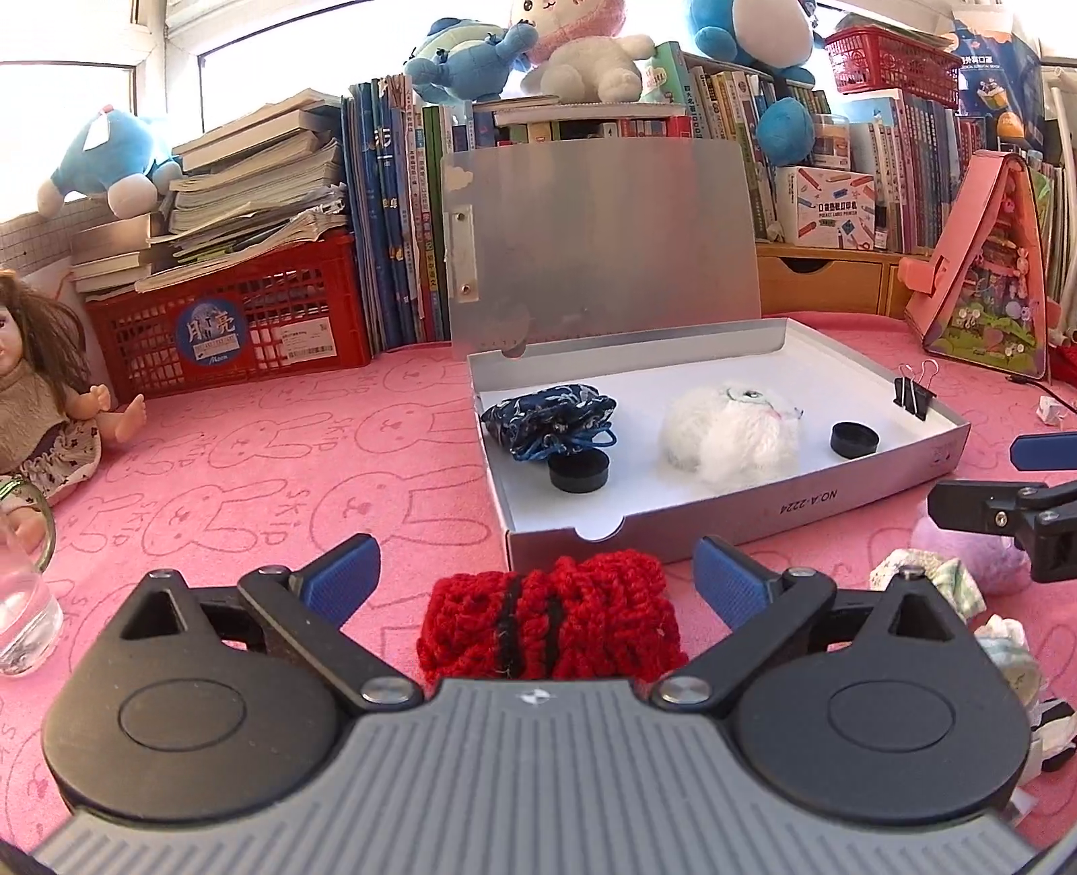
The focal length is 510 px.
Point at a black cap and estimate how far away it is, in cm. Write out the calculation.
Pixel: (581, 472)
Opposite edges: (549, 477), (608, 467)
Size in pixels = sqrt((608 - 549)**2 + (477 - 467)**2) = 60 px
True size ~ 3.3 cm
Depth = focal length * true size / size in pixels = 510 * 3.3 / 60 = 28.1 cm
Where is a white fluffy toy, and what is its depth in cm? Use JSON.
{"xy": [738, 435], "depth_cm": 24.9}
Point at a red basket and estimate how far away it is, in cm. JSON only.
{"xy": [282, 311], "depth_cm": 47.5}
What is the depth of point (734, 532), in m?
0.217
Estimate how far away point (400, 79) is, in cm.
40.2
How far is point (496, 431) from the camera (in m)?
0.277
